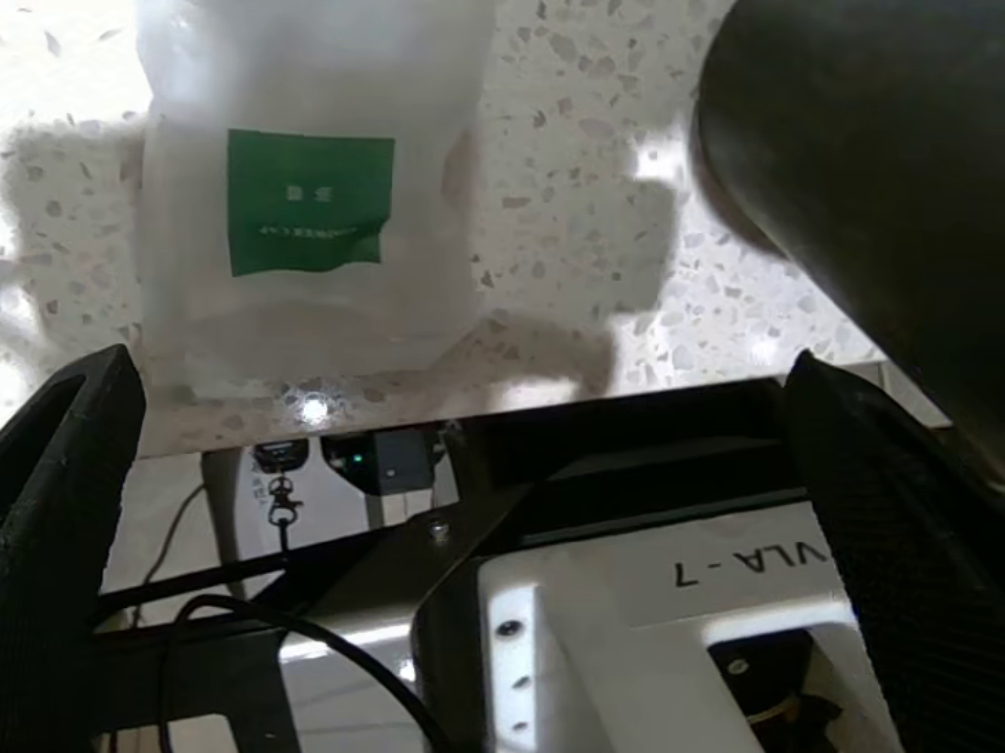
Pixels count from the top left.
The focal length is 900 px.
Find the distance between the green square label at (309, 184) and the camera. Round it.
16 cm, roughly.

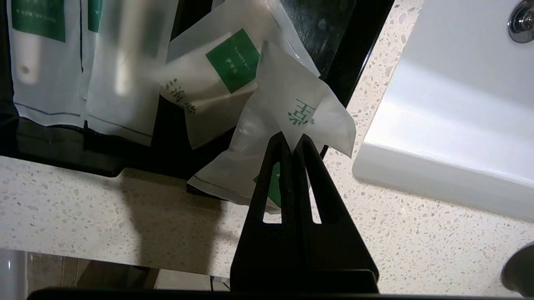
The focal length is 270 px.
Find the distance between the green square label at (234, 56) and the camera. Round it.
17 cm, roughly.

